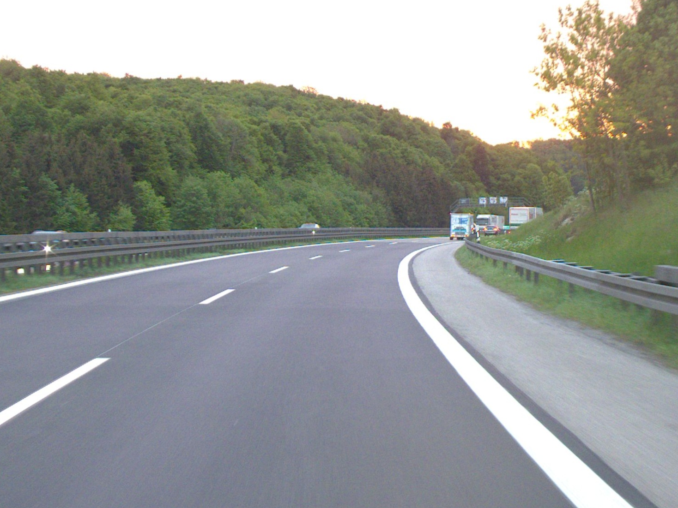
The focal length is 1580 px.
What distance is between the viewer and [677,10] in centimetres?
5864

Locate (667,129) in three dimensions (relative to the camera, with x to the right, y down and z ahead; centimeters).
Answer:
(1204, -453, 5813)

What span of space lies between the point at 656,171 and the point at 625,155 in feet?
7.89

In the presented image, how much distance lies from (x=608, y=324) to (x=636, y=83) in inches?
1471

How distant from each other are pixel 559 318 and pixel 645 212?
29918 mm

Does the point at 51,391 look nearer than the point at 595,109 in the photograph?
Yes

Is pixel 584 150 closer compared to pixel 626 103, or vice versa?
pixel 626 103

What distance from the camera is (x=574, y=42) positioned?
56049 mm

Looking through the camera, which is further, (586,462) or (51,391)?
(51,391)

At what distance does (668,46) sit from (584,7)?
3.47 m

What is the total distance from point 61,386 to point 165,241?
143 ft

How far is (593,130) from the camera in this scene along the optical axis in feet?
199

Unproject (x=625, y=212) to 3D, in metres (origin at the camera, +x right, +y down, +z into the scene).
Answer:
(10.56, -1.54, 58.55)

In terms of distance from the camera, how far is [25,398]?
535 inches

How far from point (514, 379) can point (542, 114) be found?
41.9 meters

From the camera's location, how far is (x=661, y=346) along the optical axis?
63.8ft

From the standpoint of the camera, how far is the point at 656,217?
4885 cm

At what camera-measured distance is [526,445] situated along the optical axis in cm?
1110

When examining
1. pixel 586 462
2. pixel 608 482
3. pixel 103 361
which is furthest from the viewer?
pixel 103 361

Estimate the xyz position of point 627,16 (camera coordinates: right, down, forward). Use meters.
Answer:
(10.27, -8.39, 56.35)

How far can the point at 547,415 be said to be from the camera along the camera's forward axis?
13.0m

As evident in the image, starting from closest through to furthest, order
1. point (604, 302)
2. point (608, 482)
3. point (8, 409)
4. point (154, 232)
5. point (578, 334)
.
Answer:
point (608, 482)
point (8, 409)
point (578, 334)
point (604, 302)
point (154, 232)

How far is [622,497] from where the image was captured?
909 centimetres
